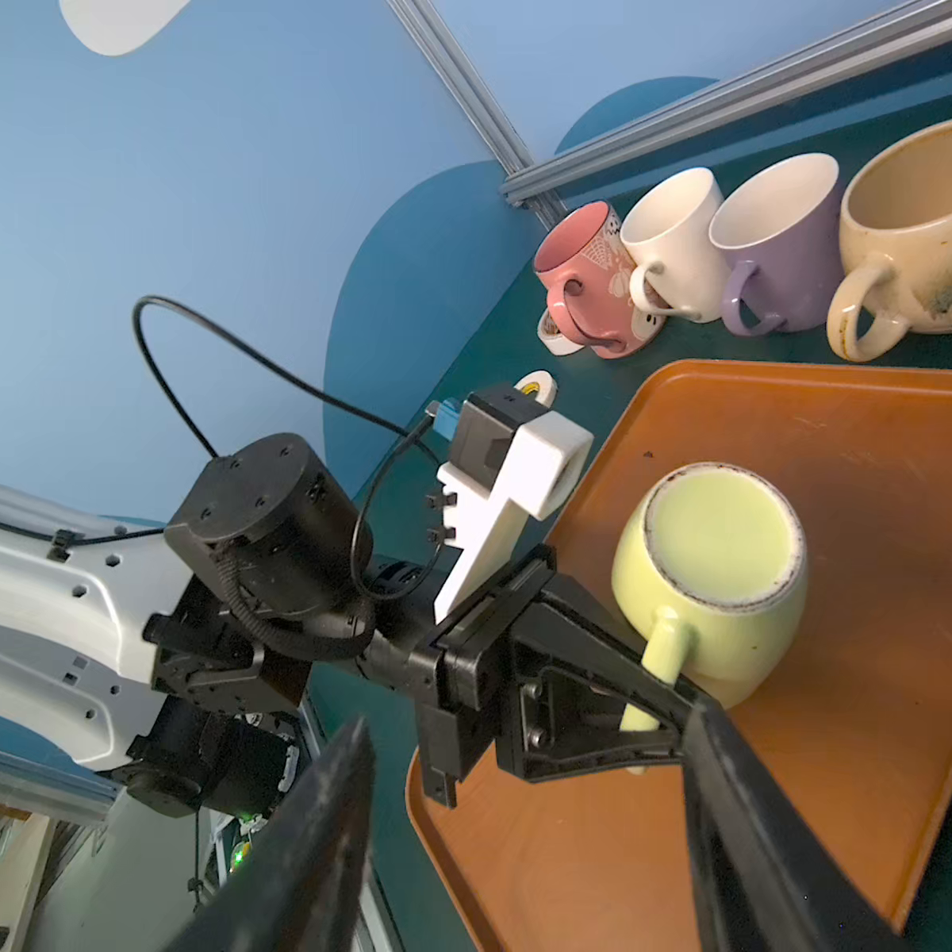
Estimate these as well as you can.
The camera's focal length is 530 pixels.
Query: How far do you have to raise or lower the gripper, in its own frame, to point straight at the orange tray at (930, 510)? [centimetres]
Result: down: 6.4 cm
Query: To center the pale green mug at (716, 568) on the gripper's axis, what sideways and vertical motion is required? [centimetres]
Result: right: 8.0 cm; down: 4.0 cm
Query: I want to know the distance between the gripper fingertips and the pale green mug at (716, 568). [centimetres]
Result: about 13.3 cm
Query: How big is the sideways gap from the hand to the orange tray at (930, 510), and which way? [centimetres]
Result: right: 22.1 cm
